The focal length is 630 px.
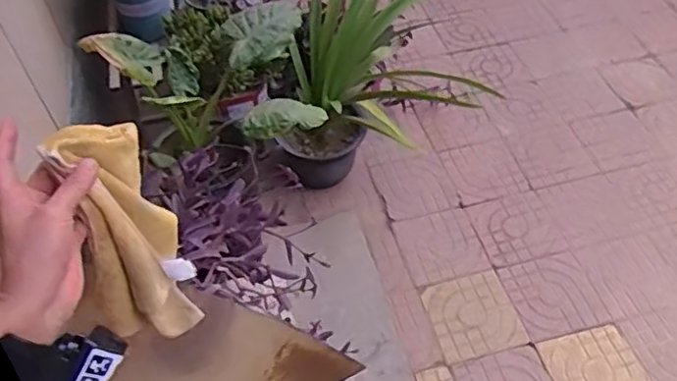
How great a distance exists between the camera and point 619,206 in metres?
2.033

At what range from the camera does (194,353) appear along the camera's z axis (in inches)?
42.67

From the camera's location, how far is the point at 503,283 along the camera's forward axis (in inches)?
73.77

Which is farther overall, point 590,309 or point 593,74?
point 593,74

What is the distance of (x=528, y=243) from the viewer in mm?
1969

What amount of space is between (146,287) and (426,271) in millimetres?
1395

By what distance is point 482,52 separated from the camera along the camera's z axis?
2599mm

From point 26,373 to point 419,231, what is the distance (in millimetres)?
1656

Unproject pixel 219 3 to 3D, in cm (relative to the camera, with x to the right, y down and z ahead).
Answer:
(-36.0, -56.5, 189.4)

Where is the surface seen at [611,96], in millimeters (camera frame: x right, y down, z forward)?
(1056, -362, 2422)

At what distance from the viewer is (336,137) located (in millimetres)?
2007

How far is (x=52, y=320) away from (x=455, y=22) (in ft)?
8.163

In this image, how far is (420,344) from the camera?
174.9 centimetres

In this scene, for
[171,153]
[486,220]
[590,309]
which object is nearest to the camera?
[171,153]

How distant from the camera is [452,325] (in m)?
1.787

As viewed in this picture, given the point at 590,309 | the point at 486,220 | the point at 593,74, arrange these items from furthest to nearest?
the point at 593,74
the point at 486,220
the point at 590,309

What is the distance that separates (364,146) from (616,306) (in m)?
0.956

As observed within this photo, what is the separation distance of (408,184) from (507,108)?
53.3 centimetres

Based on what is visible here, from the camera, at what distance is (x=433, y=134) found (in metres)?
2.294

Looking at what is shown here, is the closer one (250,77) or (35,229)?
(35,229)

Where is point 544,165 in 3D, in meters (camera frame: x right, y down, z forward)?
(0.710, -0.086, 2.164)

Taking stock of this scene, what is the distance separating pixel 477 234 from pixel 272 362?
1.068m

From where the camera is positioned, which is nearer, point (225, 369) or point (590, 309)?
point (225, 369)
